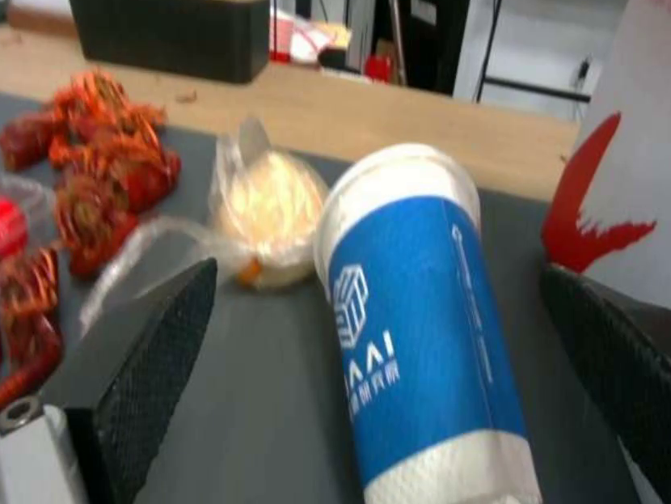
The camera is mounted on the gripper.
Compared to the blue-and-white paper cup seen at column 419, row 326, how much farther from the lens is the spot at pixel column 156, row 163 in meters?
0.153 m

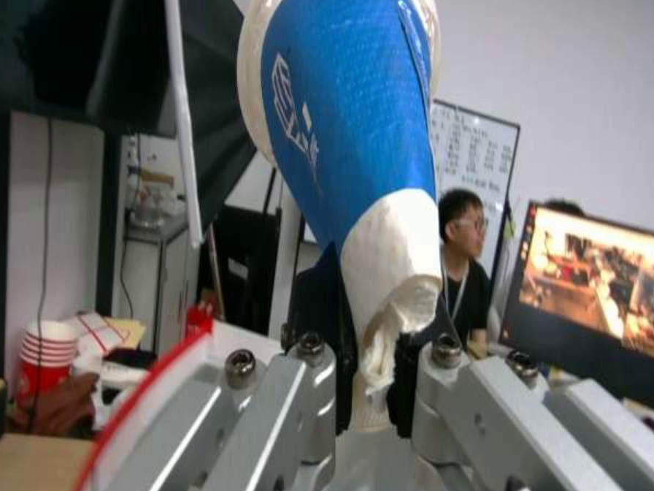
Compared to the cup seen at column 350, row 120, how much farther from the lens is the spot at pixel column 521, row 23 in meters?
2.444 m

